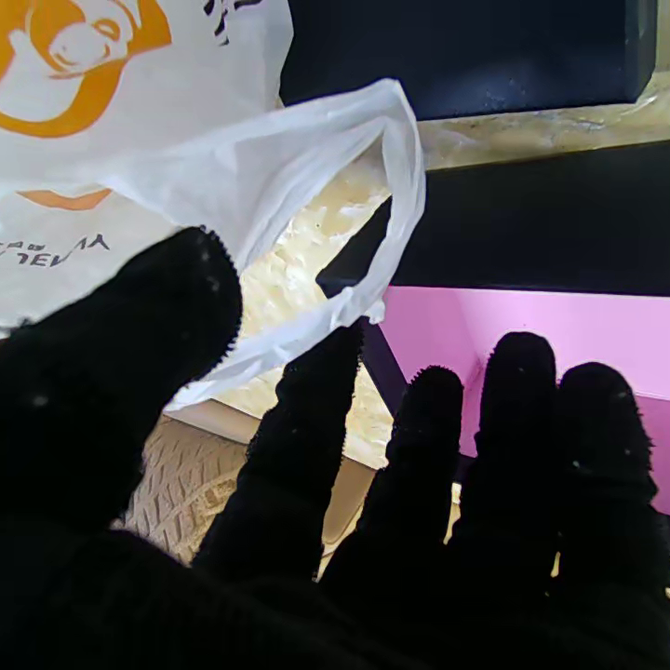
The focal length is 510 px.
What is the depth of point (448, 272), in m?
0.159
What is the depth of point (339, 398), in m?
0.135
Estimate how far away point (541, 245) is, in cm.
15.0
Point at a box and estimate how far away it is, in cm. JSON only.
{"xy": [492, 57], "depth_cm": 15.0}
